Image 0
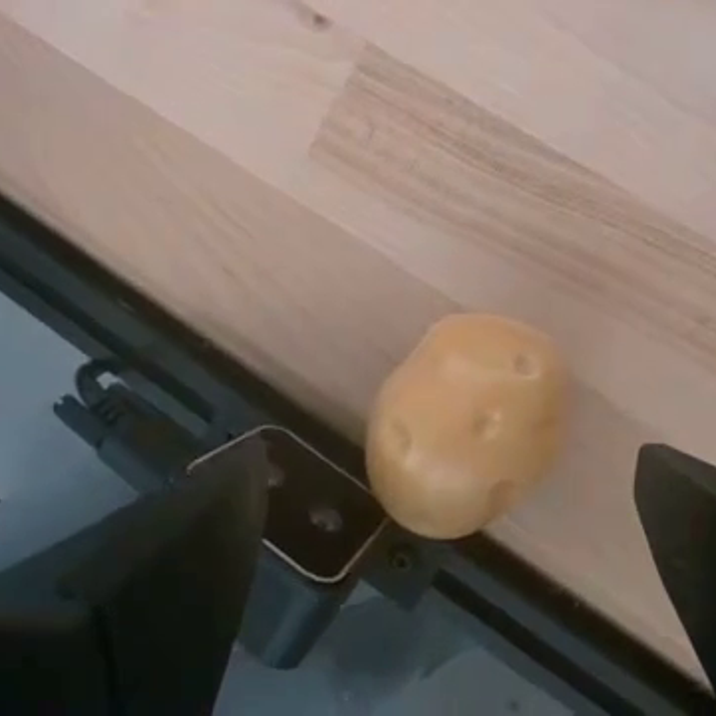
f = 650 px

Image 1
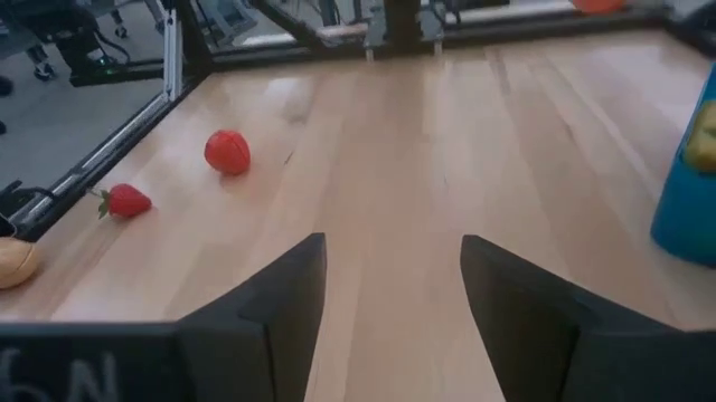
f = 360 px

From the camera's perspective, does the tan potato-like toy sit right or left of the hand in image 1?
Left
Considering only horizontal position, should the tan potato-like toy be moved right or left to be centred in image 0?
Left
